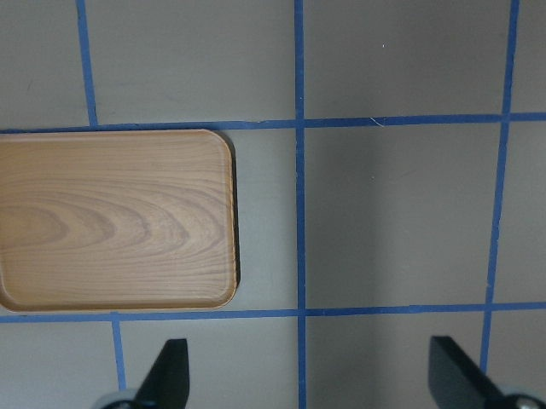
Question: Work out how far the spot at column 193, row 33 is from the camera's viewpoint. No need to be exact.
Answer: around 449 mm

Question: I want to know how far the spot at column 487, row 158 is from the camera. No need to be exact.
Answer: around 477 mm

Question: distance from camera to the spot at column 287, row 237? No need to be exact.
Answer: around 496 mm

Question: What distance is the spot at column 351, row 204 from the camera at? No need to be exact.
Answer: around 488 mm

